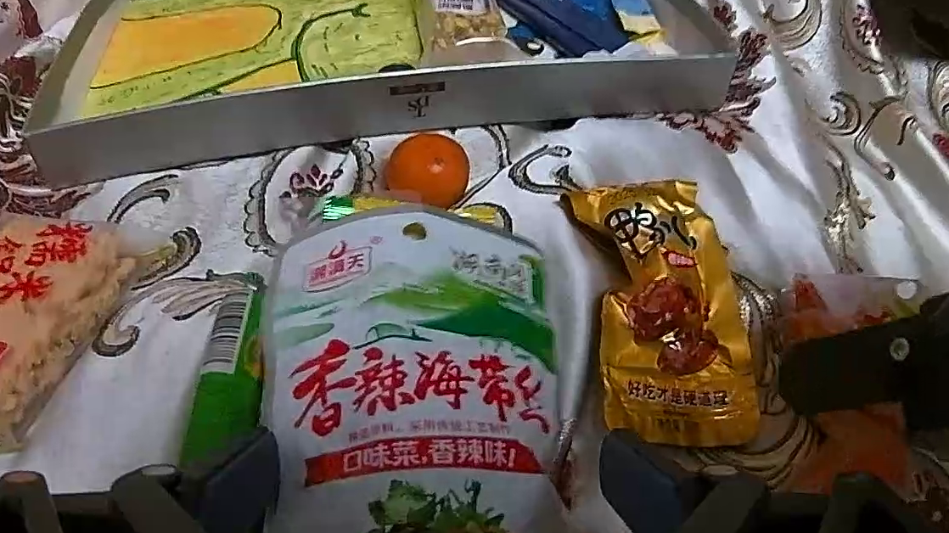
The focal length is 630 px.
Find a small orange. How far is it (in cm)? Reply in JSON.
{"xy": [428, 168], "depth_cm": 24.7}
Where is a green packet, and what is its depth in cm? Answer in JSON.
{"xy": [228, 376], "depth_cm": 16.8}
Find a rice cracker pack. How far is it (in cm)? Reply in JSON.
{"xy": [3, 325], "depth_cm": 17.0}
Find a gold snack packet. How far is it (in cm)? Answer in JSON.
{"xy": [674, 316], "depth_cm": 19.6}
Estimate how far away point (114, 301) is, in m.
0.201
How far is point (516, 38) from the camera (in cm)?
34.3
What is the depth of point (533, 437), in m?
0.158
